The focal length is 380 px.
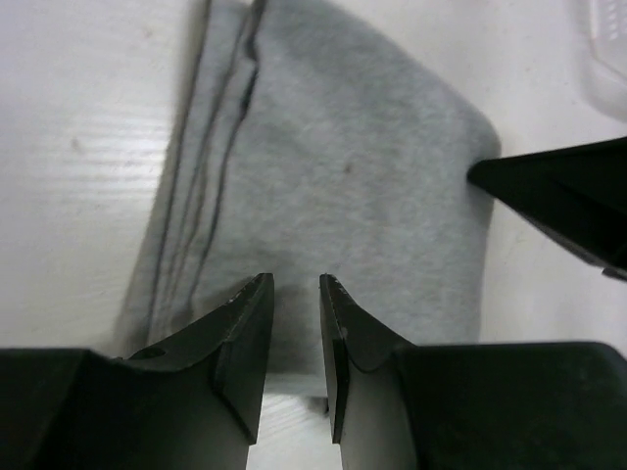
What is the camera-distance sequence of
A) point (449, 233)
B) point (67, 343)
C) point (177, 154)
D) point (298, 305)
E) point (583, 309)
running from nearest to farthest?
point (67, 343), point (177, 154), point (298, 305), point (449, 233), point (583, 309)

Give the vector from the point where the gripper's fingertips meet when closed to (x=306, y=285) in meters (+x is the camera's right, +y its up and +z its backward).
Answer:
(0.005, -0.003, -0.021)

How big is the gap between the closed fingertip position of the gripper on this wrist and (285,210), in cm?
3.2

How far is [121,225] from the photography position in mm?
133

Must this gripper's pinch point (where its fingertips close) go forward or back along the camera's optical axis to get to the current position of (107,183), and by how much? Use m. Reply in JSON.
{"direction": "back", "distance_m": 0.019}

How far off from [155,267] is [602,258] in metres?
0.203

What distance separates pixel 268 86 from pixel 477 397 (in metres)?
0.146

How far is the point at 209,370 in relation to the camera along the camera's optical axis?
0.064 m

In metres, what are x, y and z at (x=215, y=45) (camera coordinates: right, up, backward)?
(-0.036, 0.077, -0.149)

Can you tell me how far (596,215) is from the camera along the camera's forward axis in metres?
0.190

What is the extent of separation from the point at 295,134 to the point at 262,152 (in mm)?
18

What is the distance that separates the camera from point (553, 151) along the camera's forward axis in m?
0.198

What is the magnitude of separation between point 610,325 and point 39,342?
1.839 feet

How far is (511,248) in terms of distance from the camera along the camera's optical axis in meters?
0.305

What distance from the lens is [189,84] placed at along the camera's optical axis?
0.490 feet

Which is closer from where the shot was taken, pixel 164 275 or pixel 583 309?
pixel 164 275

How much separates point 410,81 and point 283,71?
7.8cm

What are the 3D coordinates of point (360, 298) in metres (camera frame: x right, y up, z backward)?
(0.027, -0.029, -0.191)

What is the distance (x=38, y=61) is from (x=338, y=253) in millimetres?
133

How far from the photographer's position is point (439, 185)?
0.219m

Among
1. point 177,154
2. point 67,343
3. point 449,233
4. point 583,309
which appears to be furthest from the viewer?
point 583,309

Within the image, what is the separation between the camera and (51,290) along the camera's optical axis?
12.1cm

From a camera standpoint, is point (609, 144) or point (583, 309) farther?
point (583, 309)

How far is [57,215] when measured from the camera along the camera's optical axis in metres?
0.122

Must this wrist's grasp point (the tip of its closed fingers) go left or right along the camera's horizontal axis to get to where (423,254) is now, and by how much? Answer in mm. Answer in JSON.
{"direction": "right", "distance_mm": 71}

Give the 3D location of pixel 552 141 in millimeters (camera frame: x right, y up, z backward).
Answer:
(233, 94, -359)

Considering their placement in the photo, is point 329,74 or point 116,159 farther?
point 329,74
